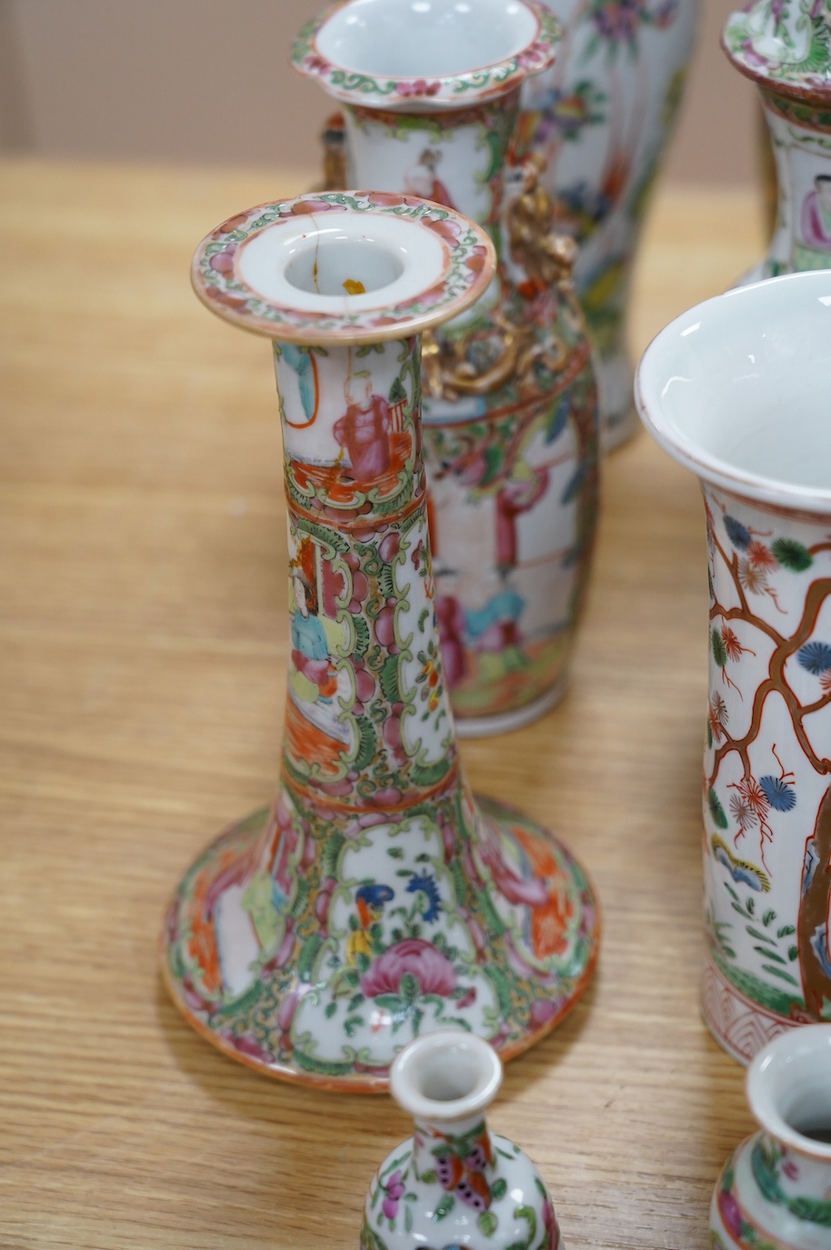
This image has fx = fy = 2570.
- Figure out the length of the candlestick flared base at (380, 943).
(A) 11.3 centimeters (B) 44.6 centimeters (C) 28.2 centimeters (D) 17.8 centimeters
- A
- What's the distance from my viewpoint to the vase neck at (436, 154)?
(A) 69.4 centimeters (B) 145.9 centimeters
- A
- Range to the candlestick flared base at (380, 943)?
(A) 117.6 centimeters (B) 209.6 centimeters (C) 37.0 centimeters (D) 66.0 centimeters
- D
